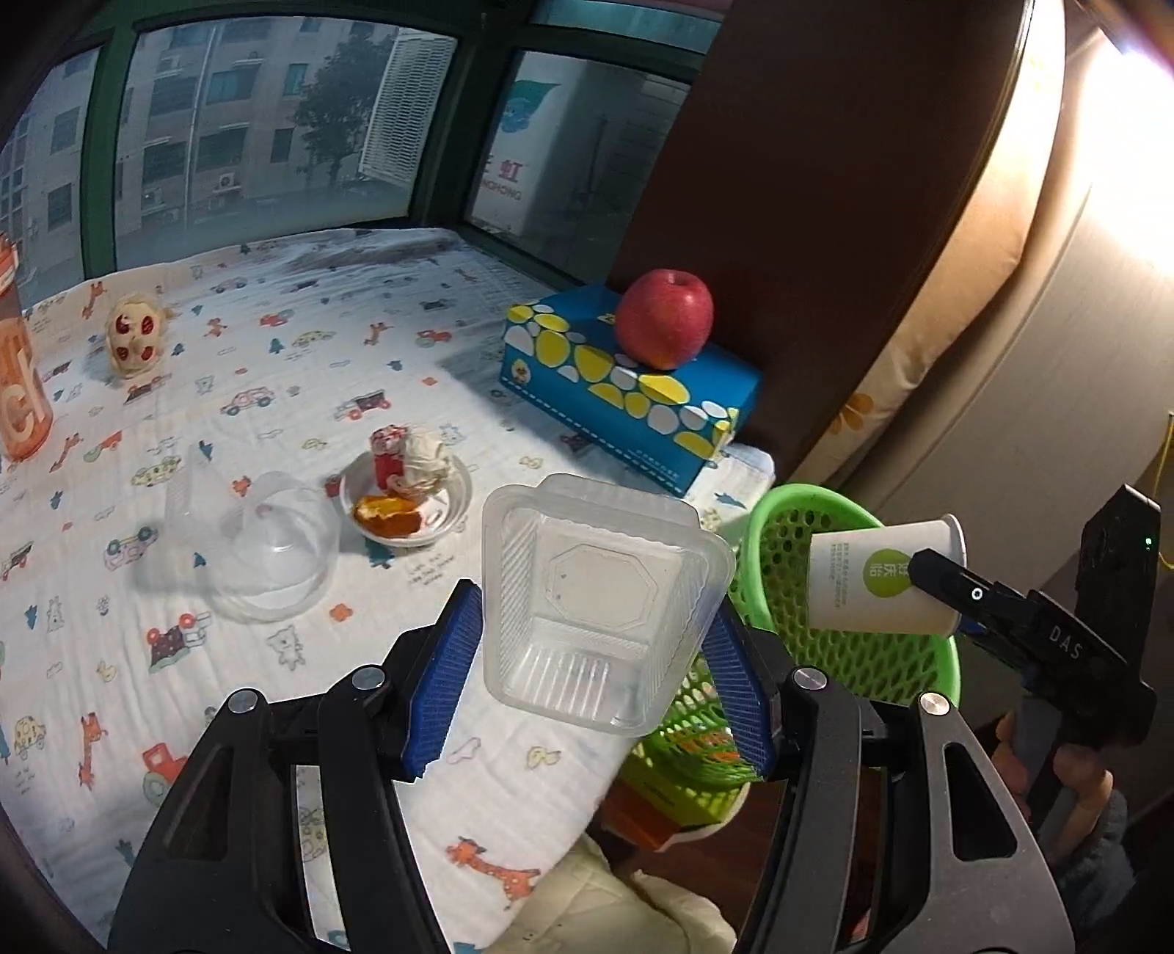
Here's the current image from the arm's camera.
I'd like to know the width of the red apple @ (666, 310).
a) 3 in b) 5 in
a
Which lies at the greater depth: the small dish @ (442, 511) or the blue box @ (666, 422)?
a) the blue box b) the small dish
a
Please tell me the depth of the green basket @ (882, 667) as seen from the camera.
a) 8 in b) 14 in
b
Compare the depth of the red apple @ (666, 310) and the patterned cloth @ (303, 343). Which is farther?
a) the red apple b) the patterned cloth
b
